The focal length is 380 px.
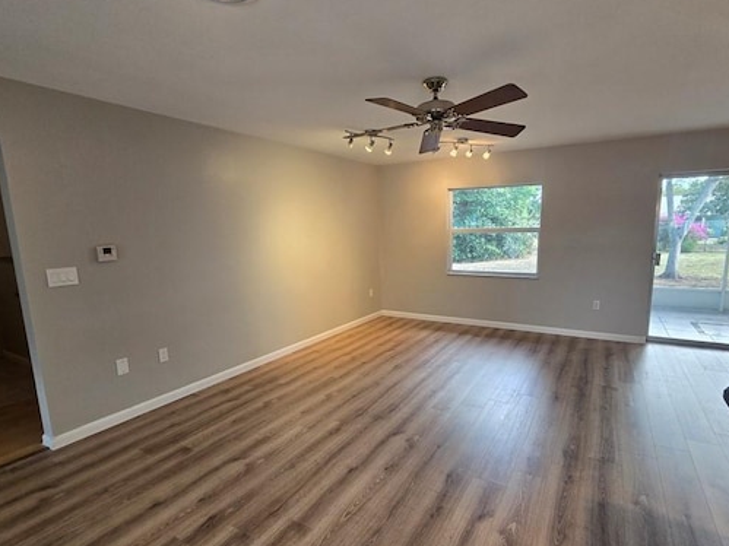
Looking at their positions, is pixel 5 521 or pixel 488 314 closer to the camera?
pixel 5 521

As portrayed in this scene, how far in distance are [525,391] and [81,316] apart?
3571 millimetres

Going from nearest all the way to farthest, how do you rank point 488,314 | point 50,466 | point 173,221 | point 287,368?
point 50,466, point 173,221, point 287,368, point 488,314

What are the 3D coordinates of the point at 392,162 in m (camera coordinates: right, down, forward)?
(0.45, -1.65, 5.87)

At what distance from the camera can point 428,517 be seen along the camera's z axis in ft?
6.22

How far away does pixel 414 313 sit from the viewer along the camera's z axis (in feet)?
20.2

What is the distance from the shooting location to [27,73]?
252 cm

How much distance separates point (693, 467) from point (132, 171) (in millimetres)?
4407

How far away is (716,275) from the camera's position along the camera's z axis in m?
4.30

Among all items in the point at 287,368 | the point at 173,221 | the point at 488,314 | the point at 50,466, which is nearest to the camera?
the point at 50,466

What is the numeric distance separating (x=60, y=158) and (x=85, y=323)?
1152 mm

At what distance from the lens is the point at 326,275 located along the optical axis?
518 centimetres

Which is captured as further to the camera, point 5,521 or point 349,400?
point 349,400

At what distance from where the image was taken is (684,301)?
4.66 metres

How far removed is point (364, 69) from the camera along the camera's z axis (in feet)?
7.96

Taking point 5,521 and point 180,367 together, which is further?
point 180,367

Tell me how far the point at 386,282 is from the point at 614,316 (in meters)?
3.32

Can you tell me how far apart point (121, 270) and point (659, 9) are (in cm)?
371

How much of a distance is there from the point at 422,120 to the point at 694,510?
8.90ft

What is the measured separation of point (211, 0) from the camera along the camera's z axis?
1747 millimetres

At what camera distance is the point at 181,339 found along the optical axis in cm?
351

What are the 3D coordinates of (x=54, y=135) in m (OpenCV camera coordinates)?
(-2.07, -0.91, 2.77)

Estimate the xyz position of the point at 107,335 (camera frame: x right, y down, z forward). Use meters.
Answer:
(-1.94, 0.49, 3.02)
